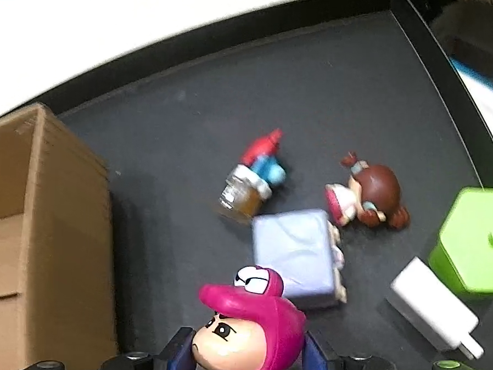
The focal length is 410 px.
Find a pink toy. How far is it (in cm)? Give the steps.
Location: (255, 334)
Edges: (194, 354), (295, 360)
Size in pixels = √((295 − 194)² + (360 − 354)²) = 101 px
Real size ≈ 3.0 cm
Depth = focal length × real size ÷ size in pixels = 410 × 3.0 ÷ 101 = 12.2 cm
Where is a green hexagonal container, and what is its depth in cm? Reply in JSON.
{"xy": [489, 242], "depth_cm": 16.8}
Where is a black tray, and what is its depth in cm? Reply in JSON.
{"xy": [346, 71], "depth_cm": 26.8}
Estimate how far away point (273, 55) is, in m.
0.287
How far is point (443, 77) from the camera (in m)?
0.234
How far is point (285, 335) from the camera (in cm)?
11.6
